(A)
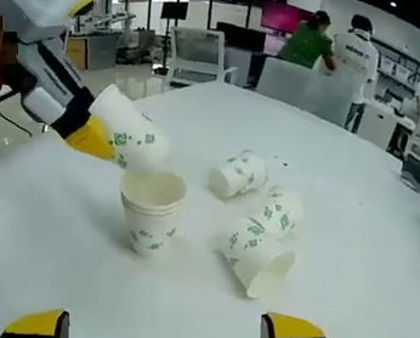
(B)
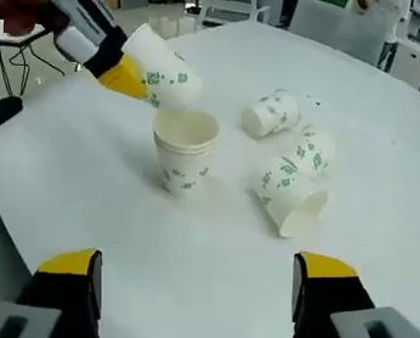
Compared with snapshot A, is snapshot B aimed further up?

no

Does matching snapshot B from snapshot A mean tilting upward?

no

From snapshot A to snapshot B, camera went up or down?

down

